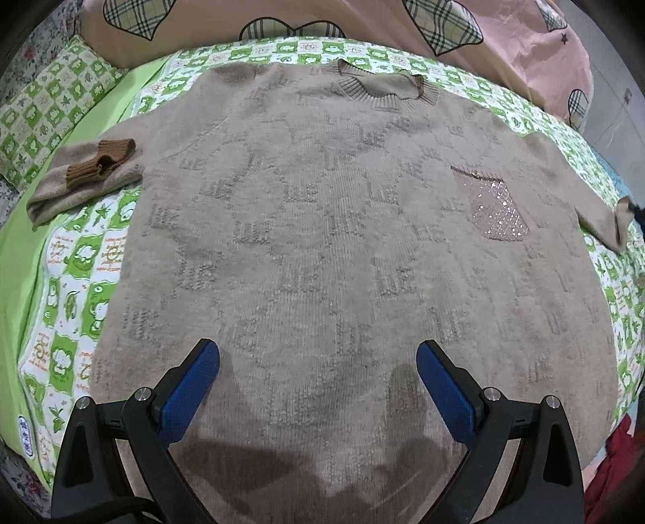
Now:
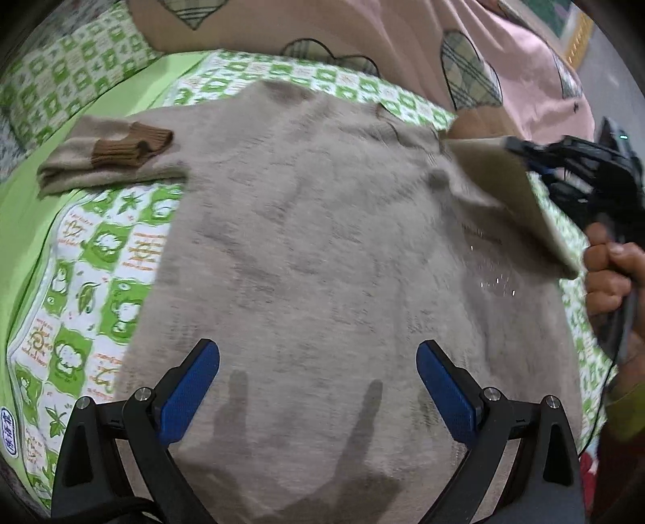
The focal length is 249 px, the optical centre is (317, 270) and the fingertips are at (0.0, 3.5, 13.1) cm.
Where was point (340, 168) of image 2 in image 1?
[297, 131]
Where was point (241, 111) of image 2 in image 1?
[194, 102]
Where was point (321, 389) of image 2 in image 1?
[260, 369]
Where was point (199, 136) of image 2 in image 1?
[161, 136]
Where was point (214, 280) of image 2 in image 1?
[160, 267]
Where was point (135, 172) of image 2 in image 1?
[102, 185]
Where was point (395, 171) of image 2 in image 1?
[360, 122]
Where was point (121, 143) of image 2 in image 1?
[87, 163]
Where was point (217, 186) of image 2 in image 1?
[167, 178]
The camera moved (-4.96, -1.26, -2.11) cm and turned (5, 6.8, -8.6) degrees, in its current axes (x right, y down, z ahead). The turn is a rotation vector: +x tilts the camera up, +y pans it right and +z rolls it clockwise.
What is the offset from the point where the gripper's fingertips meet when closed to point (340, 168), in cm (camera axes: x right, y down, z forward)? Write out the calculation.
Same point in image 1: (297, 131)
Lens distortion: large, but it has little effect on this depth
Without the rotation = (297, 131) rotated by (-5, -6.8, 8.6) degrees = (287, 153)
Shift in x = 287 - 340 = -53 px
Pixels from centre = 287 - 317 = -30 px
Depth = (focal length * move right - pixels from centre * move ahead) / shift = (249 * (-4.96) - (-30) * (-2.11)) / (-53) = (-1235.04 - 63.3) / (-53) = -1298.34 / (-53) = 24.5 cm
Right of the camera: about 2.4 cm
Down from the camera: about -10.7 cm
From the fingertips = (right, down, depth) - fingertips = (2.4, -10.7, 24.5) - (0.0, 3.5, 13.1) = (2.4, -14.2, 11.4) cm
Is that point where the fingertips would close? no
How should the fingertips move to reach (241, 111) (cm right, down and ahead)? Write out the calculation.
Same point in image 1: (194, 102)
Lens distortion: too large to triangulate
Depth: about 23.2 cm
Right of the camera: about -8.6 cm
Down from the camera: about -18.2 cm
From the fingertips = (right, down, depth) - fingertips = (-8.6, -18.2, 23.2) - (0.0, 3.5, 13.1) = (-8.6, -21.7, 10.1) cm
Is that point where the fingertips would close? no
